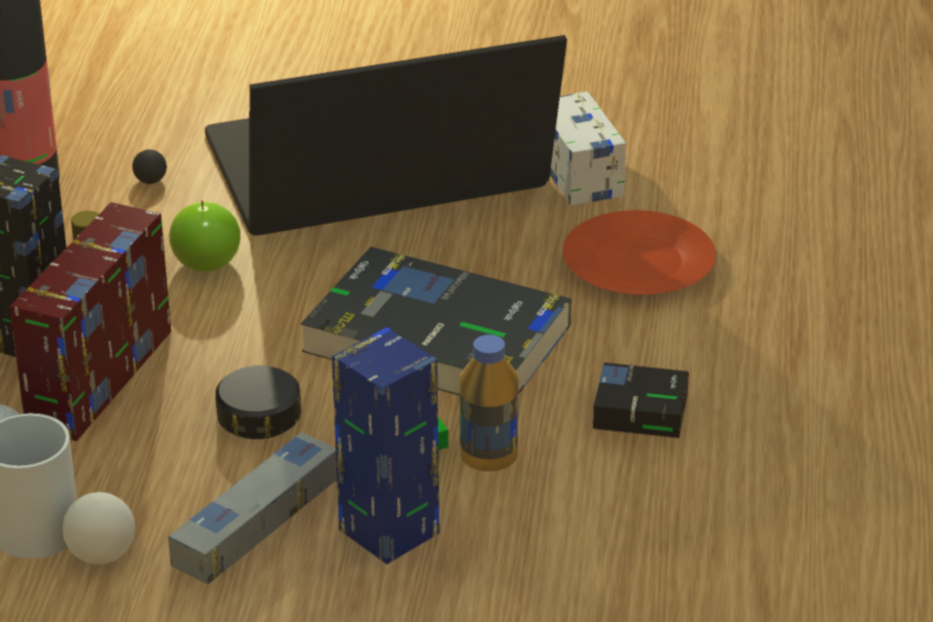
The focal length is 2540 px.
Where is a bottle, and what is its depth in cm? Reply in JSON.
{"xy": [489, 407], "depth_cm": 243.4}
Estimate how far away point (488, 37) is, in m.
3.20
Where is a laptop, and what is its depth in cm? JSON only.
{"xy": [393, 136], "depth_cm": 277.4}
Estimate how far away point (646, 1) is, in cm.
327.8
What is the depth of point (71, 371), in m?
2.48
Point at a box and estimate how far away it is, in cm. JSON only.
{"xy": [253, 508], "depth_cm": 237.5}
